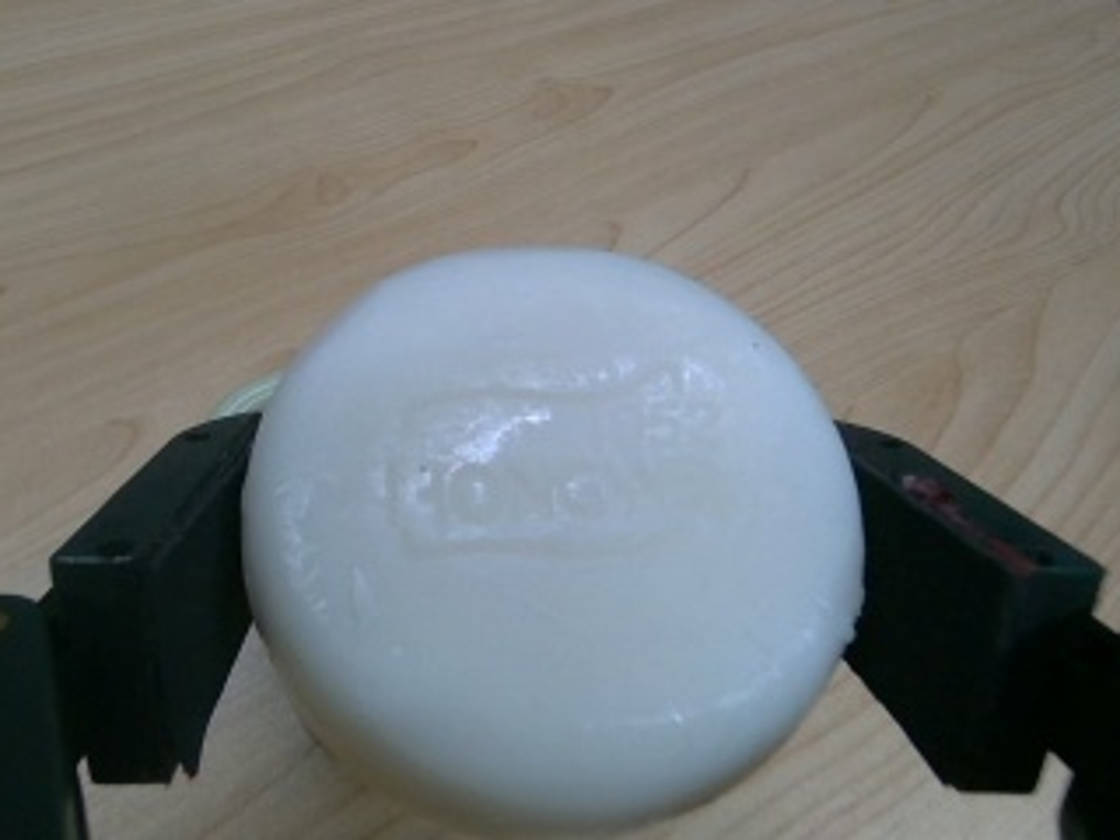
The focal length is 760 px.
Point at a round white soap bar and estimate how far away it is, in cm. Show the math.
Location: (554, 519)
Edge pixels: (246, 539), (859, 539)
Size in the image = 859 − 246 = 613 px
Real size ≈ 6.1 cm
Depth = focal length × real size / size in the image = 760 × 6.1 / 613 = 7.6 cm
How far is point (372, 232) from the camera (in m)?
0.249
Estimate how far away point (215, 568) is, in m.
0.077
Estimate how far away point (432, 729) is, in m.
0.066
